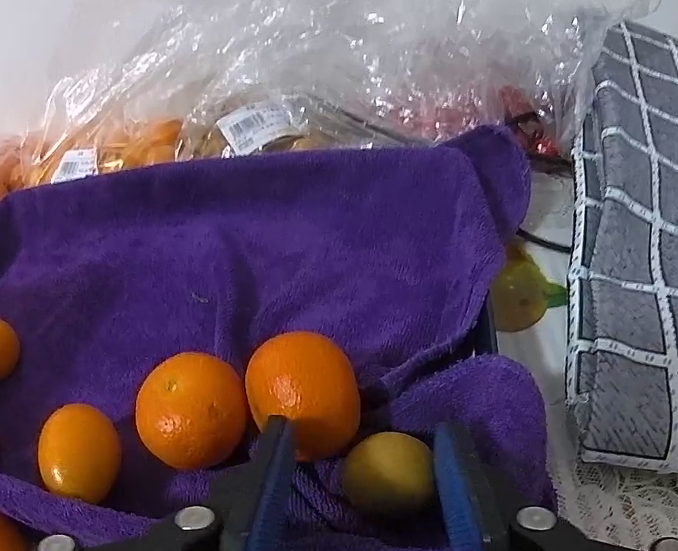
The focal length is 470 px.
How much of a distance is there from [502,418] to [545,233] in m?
0.144

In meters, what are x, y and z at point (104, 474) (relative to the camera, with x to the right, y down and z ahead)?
(-0.078, 0.064, 0.132)

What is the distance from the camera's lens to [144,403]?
14.4 centimetres

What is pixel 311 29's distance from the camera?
303mm

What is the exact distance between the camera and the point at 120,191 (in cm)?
27.6

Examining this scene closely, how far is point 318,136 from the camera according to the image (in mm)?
280

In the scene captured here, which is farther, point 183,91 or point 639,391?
point 183,91

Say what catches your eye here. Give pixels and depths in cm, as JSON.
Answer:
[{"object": "yellow-green round fruit", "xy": [388, 471], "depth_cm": 12.1}]

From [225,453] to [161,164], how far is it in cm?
19.3

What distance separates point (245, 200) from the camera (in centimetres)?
26.3

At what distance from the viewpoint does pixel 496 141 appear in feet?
0.752

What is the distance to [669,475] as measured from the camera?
124 millimetres

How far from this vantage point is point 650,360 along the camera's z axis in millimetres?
137

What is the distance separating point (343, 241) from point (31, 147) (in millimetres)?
334

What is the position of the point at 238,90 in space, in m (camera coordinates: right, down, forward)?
(-0.071, -0.129, 0.305)

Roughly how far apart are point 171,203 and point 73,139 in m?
0.164

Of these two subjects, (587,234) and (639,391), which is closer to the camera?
(639,391)

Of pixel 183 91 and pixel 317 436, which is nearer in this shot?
pixel 317 436
